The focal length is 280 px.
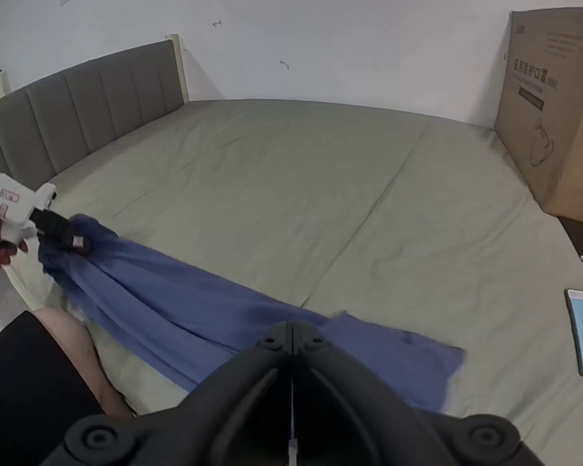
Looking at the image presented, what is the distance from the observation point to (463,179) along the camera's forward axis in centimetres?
59.3

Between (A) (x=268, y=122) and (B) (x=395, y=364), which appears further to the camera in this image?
(A) (x=268, y=122)

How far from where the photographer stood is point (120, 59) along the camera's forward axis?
86.6 centimetres

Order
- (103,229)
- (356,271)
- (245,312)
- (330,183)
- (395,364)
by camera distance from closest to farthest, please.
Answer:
1. (395,364)
2. (245,312)
3. (356,271)
4. (103,229)
5. (330,183)

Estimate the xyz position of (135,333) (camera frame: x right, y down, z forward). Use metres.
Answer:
(-0.204, 0.136, 0.318)

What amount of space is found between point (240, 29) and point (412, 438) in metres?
1.392

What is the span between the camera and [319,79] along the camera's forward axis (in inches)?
42.05

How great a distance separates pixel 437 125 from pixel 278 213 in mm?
763

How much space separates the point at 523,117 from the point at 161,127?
1.320 m

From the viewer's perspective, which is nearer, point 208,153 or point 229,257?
point 229,257

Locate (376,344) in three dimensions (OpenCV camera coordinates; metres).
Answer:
(0.100, 0.133, 0.304)

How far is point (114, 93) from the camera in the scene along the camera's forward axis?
900 mm

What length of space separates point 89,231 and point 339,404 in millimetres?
528

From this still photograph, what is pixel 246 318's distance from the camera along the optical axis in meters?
0.337

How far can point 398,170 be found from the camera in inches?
24.81

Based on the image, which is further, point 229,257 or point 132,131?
point 132,131

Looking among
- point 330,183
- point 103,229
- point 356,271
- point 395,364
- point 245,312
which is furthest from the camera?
point 330,183

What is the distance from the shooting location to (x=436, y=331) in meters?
0.320

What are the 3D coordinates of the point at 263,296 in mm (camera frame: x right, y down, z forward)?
(-38, 87, 372)

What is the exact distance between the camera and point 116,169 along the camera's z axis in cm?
73.8

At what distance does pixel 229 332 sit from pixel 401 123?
891 mm

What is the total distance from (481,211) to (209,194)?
58.9cm

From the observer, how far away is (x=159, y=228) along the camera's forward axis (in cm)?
50.9
